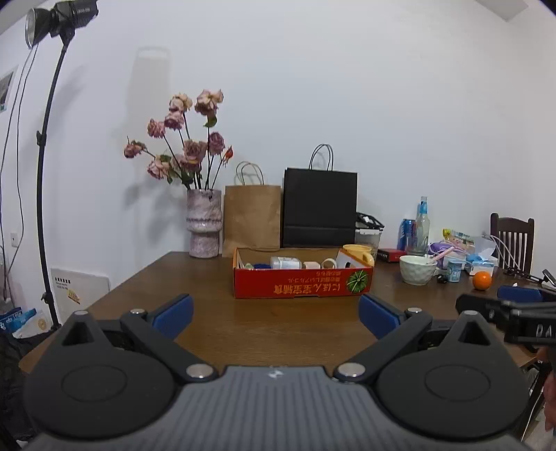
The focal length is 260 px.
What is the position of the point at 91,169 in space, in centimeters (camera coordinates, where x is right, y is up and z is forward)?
(-84.1, 28.3, 93.3)

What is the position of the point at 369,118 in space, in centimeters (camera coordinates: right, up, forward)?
(38.3, 46.7, 94.7)

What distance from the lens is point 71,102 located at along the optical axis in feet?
2.870

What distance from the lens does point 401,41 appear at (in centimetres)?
89.3

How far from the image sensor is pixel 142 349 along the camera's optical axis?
7.1cm

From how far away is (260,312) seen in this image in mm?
494

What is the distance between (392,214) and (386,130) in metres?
0.352

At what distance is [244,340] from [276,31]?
1155mm

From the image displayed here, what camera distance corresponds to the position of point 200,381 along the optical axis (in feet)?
0.182

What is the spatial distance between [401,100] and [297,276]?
0.920 m

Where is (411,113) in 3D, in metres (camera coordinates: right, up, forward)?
(0.591, 0.517, 0.945)

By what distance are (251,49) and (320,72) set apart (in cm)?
30.7

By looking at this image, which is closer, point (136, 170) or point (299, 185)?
point (299, 185)

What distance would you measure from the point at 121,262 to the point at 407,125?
1392mm

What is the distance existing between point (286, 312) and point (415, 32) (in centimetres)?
142.0

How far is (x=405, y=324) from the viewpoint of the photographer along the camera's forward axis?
8.2 cm

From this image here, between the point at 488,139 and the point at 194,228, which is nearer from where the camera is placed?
the point at 194,228

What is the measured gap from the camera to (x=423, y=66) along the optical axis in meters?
0.912

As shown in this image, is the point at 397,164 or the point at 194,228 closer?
the point at 194,228

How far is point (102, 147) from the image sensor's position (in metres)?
0.923

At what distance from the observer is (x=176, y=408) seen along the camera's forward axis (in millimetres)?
43
